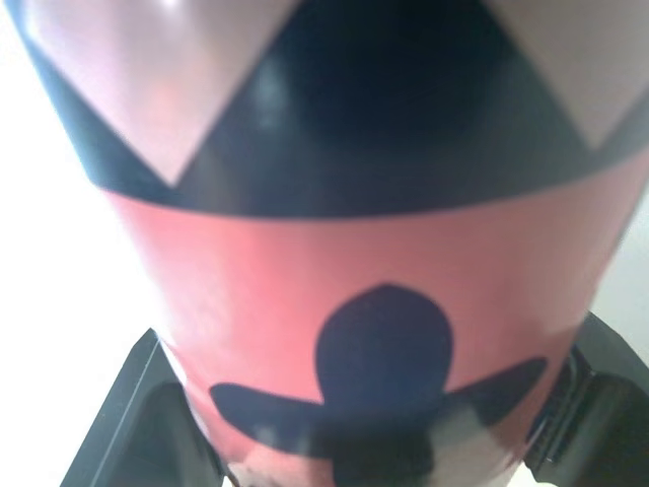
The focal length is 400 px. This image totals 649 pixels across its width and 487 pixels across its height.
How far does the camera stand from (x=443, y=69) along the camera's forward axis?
0.034 m

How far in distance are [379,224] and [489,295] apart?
0.017 metres

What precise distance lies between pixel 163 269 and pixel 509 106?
43 mm

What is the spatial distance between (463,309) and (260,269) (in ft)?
0.081

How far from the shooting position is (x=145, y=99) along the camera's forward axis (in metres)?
0.038

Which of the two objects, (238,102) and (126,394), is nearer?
(238,102)

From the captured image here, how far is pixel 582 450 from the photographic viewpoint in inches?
2.32

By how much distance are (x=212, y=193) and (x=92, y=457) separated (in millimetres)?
40

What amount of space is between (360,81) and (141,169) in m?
0.025

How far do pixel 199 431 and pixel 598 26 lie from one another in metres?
0.074

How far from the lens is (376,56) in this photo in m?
0.033

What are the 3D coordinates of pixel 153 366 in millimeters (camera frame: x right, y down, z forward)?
(-27, 19, 61)

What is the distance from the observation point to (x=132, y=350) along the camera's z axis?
6.2cm

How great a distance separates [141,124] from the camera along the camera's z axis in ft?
0.129

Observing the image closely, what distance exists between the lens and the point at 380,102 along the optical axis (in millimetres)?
35

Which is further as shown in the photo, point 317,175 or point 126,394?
point 126,394

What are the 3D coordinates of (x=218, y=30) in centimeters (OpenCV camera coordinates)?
(-0.9, -1.7, 3.2)

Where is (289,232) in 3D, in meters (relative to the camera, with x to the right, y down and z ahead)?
(-0.004, -0.001, 0.042)

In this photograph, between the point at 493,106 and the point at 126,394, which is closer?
the point at 493,106

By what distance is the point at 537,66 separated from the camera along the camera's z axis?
0.034 m

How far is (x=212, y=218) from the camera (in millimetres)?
43
